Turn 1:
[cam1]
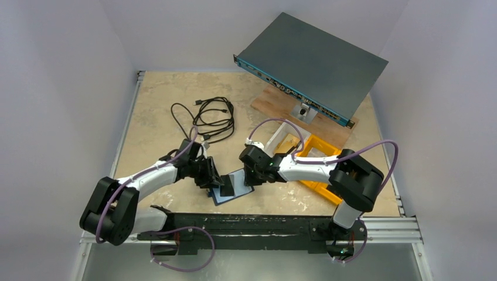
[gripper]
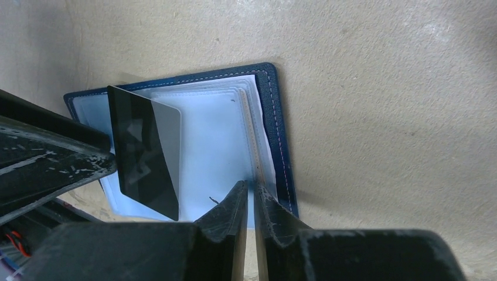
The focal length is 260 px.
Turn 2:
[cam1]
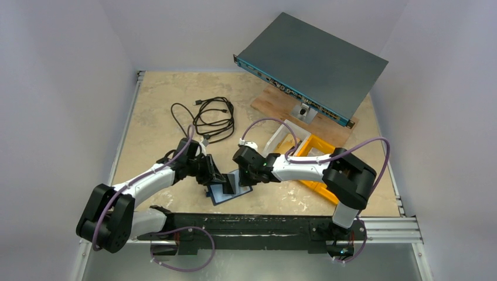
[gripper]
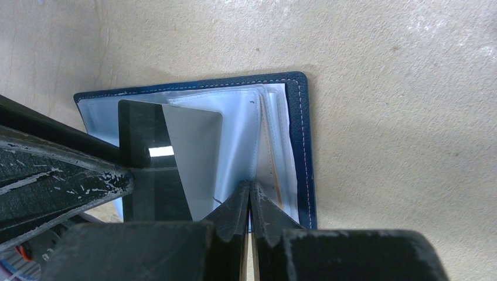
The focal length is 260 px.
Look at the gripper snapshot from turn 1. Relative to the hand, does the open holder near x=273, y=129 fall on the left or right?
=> right
